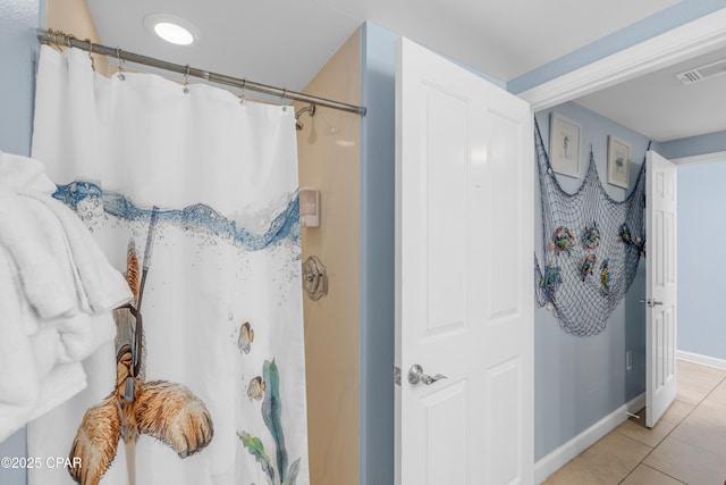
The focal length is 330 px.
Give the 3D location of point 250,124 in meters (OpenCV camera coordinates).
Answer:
(-0.39, -0.41, 1.14)

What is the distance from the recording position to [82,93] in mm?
876

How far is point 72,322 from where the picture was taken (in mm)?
513

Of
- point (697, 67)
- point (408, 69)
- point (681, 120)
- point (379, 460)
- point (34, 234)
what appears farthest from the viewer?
point (681, 120)

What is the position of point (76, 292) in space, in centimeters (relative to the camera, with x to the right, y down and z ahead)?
(-48, 8, 55)

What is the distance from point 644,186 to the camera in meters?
2.98

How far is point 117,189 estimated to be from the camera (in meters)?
0.98

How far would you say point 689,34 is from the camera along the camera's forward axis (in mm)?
1187

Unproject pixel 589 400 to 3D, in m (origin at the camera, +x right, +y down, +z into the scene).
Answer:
(1.65, 1.15, 2.40)

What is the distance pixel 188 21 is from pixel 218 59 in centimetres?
28

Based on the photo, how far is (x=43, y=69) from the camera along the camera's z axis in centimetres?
83

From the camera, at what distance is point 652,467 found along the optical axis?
212cm

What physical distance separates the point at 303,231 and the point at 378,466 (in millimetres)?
1182

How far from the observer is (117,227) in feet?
3.16

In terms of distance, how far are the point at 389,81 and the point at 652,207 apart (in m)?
2.47

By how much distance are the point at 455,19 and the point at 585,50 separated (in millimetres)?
669

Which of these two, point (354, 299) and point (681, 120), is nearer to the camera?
point (354, 299)

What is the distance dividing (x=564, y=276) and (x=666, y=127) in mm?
1804

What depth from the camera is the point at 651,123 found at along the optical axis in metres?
2.66

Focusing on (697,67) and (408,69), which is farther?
(697,67)

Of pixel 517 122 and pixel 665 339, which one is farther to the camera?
pixel 665 339

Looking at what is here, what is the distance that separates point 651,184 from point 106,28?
355cm

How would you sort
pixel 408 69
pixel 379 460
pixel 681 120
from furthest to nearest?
pixel 681 120, pixel 379 460, pixel 408 69
